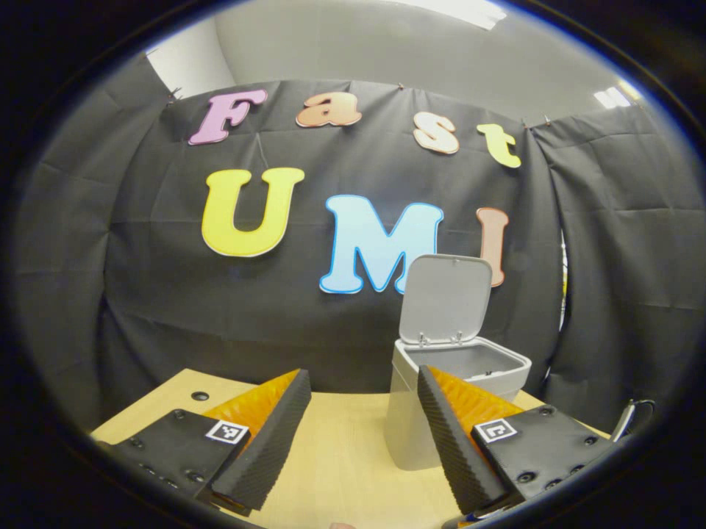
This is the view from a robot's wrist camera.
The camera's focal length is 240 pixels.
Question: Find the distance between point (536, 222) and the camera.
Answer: 82.4cm

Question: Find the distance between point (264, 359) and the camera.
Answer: 66.6cm

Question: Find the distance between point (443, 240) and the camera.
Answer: 76.3cm

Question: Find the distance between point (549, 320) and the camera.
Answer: 80.1cm

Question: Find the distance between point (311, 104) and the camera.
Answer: 76.3cm

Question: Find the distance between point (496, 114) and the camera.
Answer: 85.1cm

